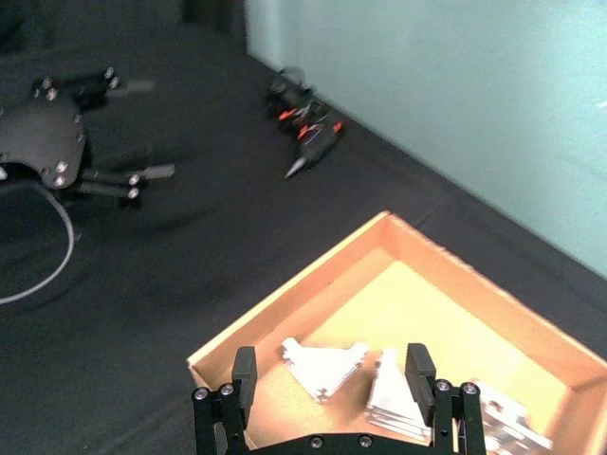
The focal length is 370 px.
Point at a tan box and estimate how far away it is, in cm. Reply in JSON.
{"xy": [386, 288], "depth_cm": 31.7}
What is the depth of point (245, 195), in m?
0.381
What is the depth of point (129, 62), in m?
0.542
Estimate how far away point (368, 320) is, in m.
0.294
